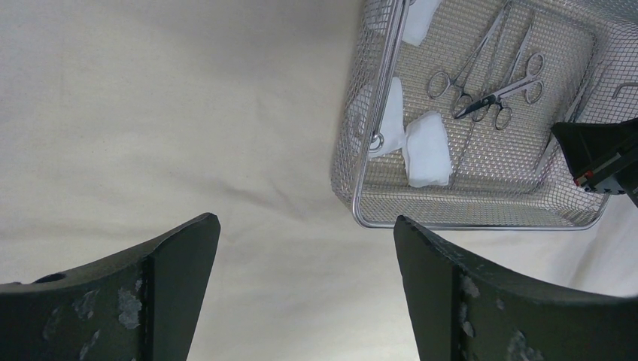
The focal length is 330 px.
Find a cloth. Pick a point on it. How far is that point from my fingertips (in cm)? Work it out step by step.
Where the fingertips would meet: at (304, 220), depth ≈ 14.9 cm
Cloth: at (426, 150), depth ≈ 33.7 cm
Ahead = object depth - fingertip depth = 33.7 - 14.9 = 18.8 cm
Right of the fingertips ≈ 11.8 cm
Down from the fingertips ≈ -5.0 cm
Total distance = √(ahead² + right² + down²) = √(18.8² + 11.8² + (-5.0)²) = 22.8 cm
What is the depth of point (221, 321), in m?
0.345
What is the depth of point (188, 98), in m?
0.260
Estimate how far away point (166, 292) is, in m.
0.099
